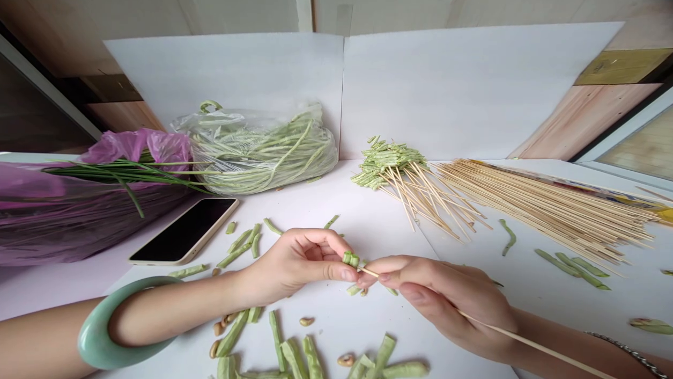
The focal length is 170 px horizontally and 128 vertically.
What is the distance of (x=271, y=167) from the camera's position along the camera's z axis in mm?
322

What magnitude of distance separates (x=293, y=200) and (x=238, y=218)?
10.8 centimetres

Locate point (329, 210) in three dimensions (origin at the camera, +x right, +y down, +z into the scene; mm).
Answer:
(-15, 52, 310)

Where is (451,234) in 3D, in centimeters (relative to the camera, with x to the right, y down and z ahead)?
(17.3, 9.0, 27.1)

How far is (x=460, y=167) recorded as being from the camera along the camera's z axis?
1.538 ft

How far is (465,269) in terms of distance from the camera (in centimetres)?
12.6

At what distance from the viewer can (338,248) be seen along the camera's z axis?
0.159 m

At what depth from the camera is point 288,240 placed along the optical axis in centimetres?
16.1

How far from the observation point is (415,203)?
32.1 cm

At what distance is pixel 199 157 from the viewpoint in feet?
0.999

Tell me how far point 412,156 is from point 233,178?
1.173ft

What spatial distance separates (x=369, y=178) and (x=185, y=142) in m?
0.374

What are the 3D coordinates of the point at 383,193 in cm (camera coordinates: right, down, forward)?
(9.7, 1.1, 36.0)

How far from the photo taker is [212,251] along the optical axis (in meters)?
0.231

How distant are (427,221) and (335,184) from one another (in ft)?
0.664

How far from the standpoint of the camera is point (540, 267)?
23.4 cm

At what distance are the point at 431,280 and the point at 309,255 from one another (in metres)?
0.118

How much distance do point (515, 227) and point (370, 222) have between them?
0.225 m
